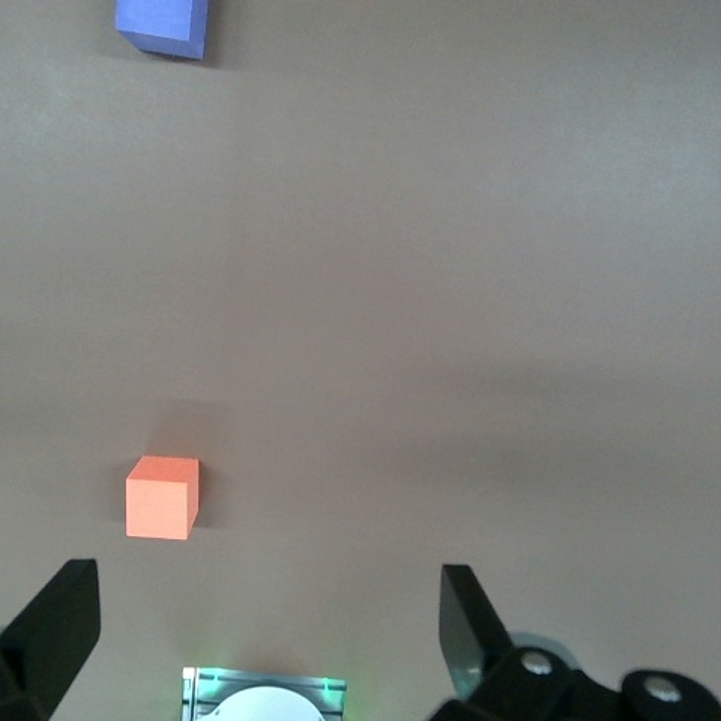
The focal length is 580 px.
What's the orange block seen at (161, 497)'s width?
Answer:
About 7.3 centimeters.
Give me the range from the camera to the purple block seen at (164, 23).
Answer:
About 45.9 centimeters.
